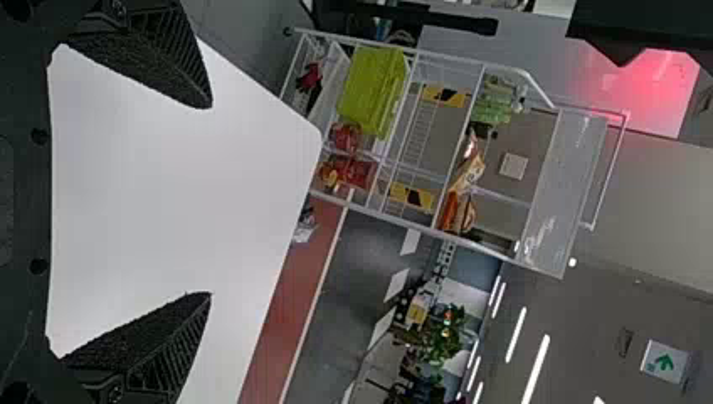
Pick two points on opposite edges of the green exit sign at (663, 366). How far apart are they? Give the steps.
True span ≈ 22.0 cm
Edges: (660, 378), (670, 347)
Span in the image = sqrt((670 - 660)^2 + (378 - 347)^2) = 33 px
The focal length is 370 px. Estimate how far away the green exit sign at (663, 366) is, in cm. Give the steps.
Distance from the camera = focal length * true span / span in the image = 370 * 22.0 / 33 = 246.7 cm
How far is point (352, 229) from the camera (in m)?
3.607
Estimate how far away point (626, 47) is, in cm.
150.0
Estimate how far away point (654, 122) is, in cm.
186.2
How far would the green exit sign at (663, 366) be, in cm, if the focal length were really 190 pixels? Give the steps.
Distance from the camera = focal length * true span / span in the image = 190 * 22.0 / 33 = 126.7 cm
